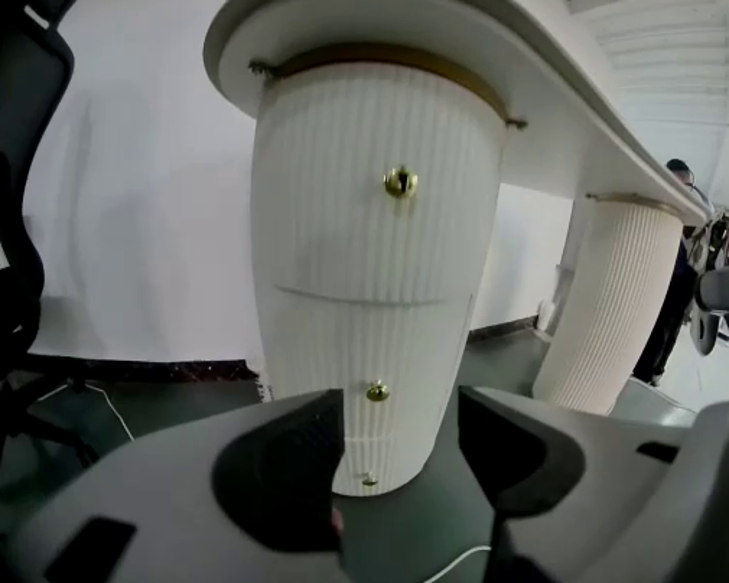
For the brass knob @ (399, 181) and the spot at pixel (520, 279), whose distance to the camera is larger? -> spot at pixel (520, 279)
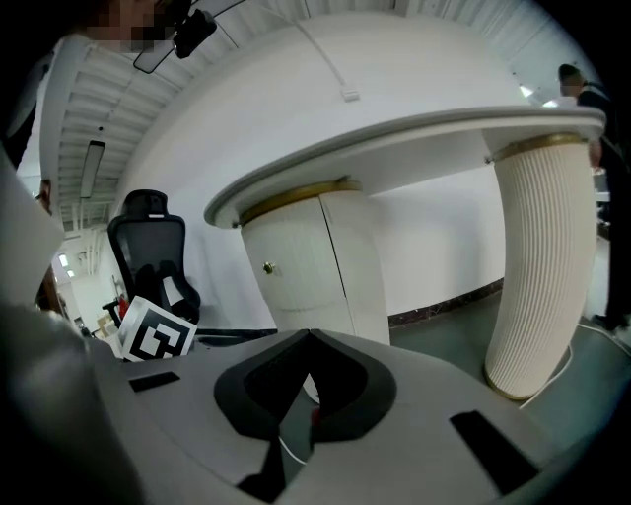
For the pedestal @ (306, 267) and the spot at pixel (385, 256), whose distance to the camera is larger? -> spot at pixel (385, 256)
